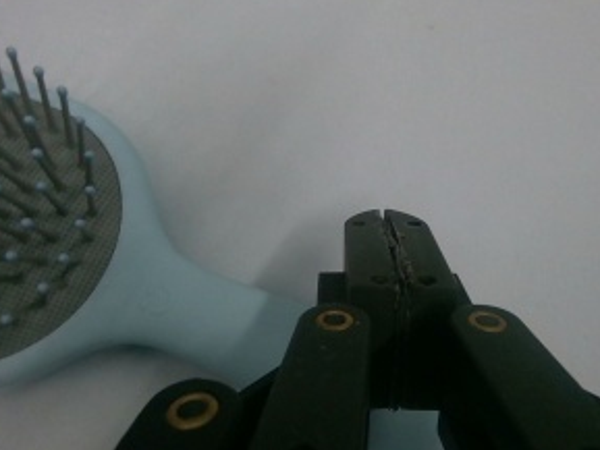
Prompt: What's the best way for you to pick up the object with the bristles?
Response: Grip it by the handle.

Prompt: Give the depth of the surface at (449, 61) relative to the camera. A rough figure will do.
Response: It's roughly 15 centimetres from the lens.

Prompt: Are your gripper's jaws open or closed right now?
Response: Your gripper is closed, with its two jaws pressed together.

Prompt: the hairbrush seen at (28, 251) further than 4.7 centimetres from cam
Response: yes

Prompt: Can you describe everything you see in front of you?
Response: A light blue hairbrush lies on a plain white surface, with its grey bristle pad facing up and partly cut off at the left edge. Your black gripper is in the foreground, covering part of the brush's handle. The rest of the surface looks empty.

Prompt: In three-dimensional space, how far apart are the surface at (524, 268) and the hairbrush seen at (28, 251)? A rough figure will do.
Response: Just about 12 centimetres.

